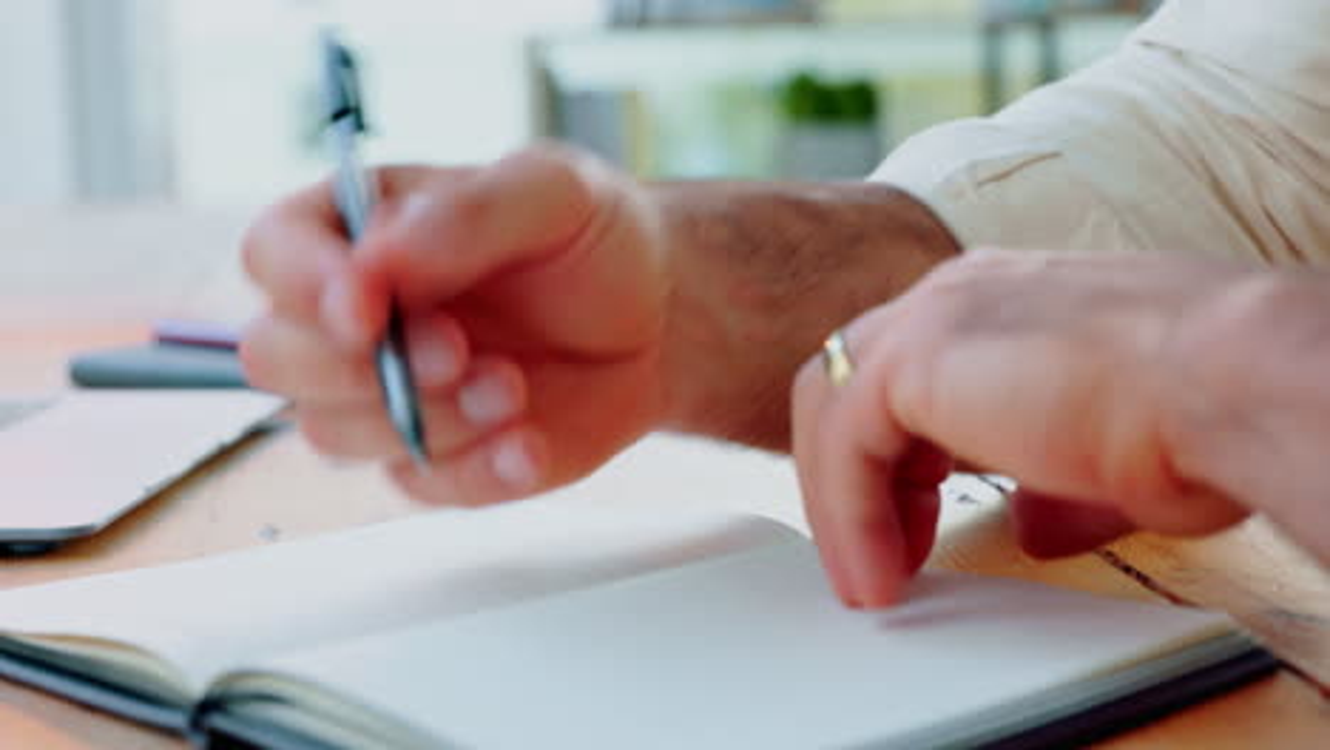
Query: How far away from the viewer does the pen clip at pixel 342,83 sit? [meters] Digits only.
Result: 0.88
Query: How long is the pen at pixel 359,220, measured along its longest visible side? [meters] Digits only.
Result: 0.13
